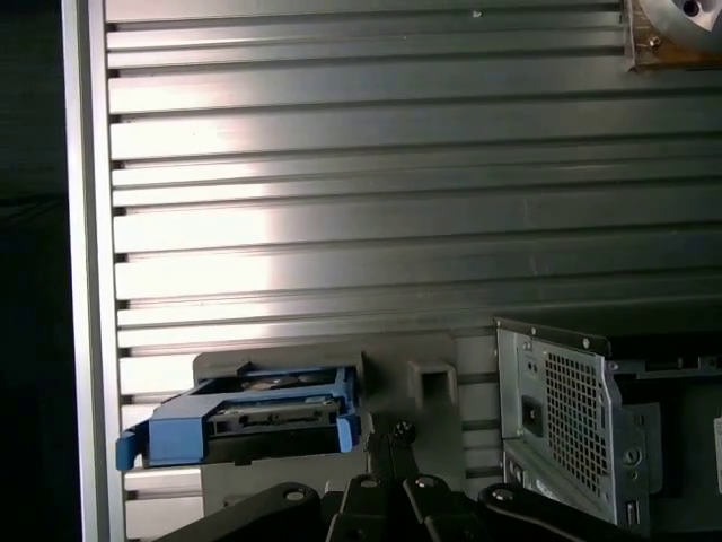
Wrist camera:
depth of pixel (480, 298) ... 14.9 inches
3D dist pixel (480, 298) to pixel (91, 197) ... 13.4 inches
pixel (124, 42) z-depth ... 14.9 inches
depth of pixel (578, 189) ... 15.1 inches
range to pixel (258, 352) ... 14.6 inches
